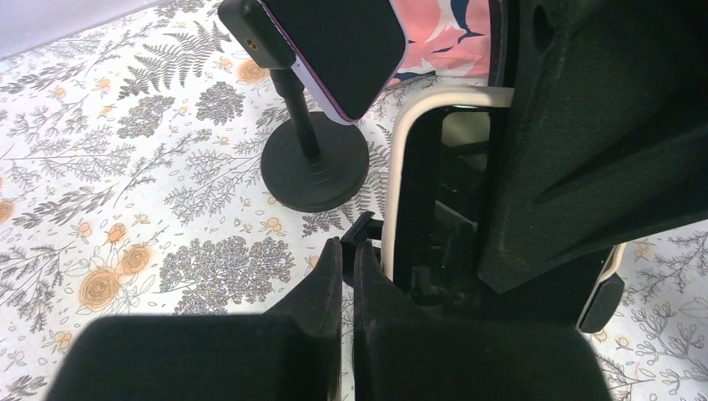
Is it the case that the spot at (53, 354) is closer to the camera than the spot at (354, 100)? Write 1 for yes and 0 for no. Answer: 0
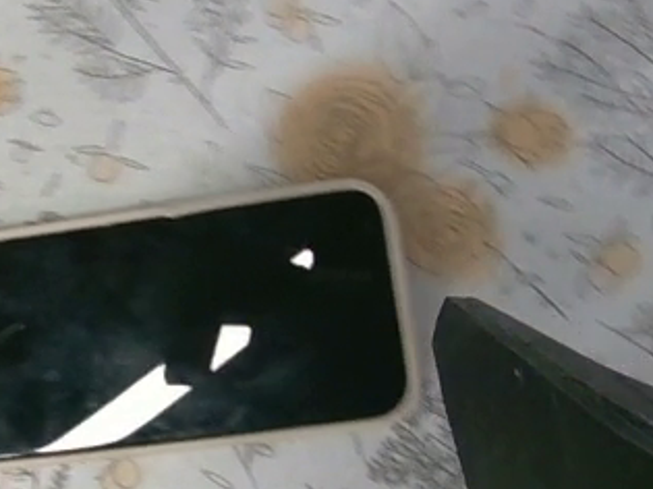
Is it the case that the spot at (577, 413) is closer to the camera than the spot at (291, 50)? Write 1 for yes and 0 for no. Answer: 1
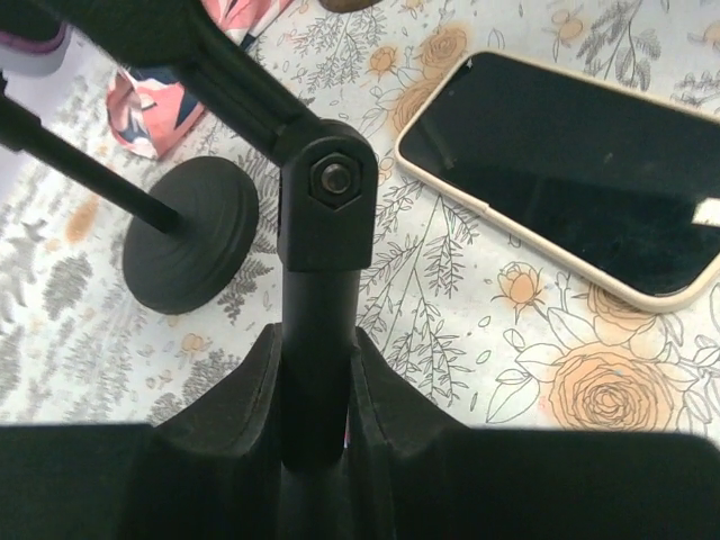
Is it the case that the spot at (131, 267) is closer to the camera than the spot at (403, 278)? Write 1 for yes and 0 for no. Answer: 0
